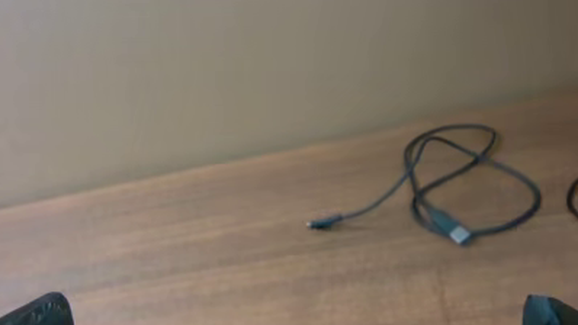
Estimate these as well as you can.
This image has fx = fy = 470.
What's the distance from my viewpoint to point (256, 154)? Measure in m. 0.667 metres
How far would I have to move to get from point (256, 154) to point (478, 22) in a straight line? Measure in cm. 33.9 centimetres
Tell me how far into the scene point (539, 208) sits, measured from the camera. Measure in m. 0.406 metres
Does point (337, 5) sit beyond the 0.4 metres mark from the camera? yes
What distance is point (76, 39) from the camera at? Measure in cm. 59.9 centimetres
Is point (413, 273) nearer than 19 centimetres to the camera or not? no
